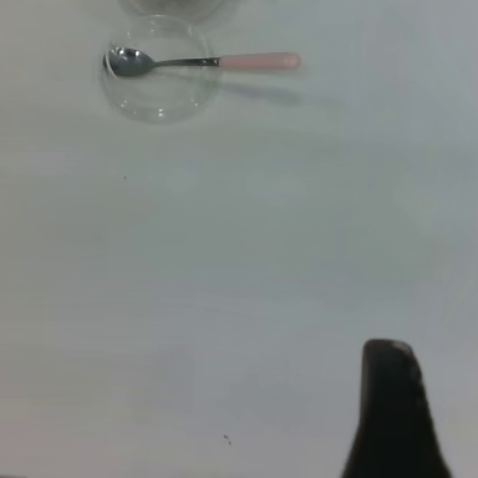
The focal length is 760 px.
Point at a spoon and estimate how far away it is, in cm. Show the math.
Location: (126, 61)
Edges: (107, 62), (300, 62)
Size in pixels = 300 - 107 = 193 px
Physical size ≈ 14.3 cm
Distance from the camera = focal length · physical size / size in pixels = 760 · 14.3 / 193 = 56.3 cm
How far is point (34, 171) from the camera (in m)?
0.522
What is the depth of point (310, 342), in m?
0.471
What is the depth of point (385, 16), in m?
0.603
